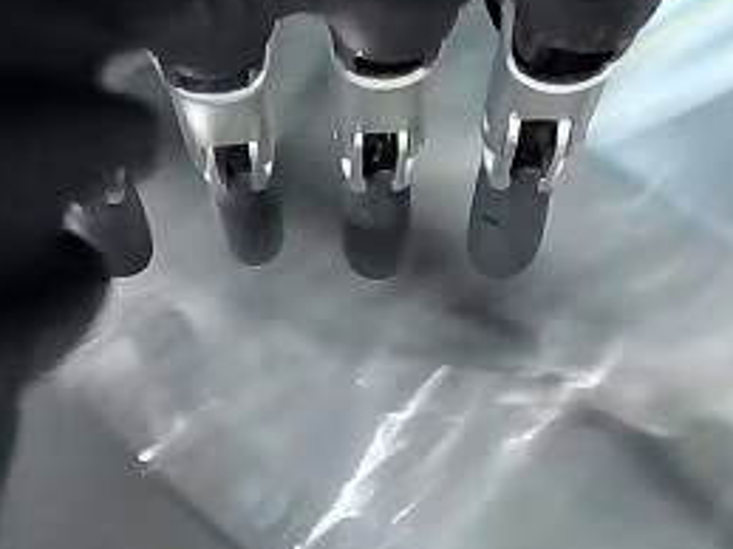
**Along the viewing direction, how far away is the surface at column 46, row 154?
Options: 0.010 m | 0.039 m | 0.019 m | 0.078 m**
0.078 m

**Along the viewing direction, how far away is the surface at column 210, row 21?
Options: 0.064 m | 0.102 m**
0.102 m

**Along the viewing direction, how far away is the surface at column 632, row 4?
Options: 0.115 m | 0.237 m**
0.115 m

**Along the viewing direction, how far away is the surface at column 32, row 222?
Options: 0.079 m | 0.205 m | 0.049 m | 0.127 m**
0.079 m

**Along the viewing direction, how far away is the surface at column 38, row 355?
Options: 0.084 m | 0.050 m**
0.084 m

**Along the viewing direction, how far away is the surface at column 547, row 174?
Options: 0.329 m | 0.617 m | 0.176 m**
0.176 m

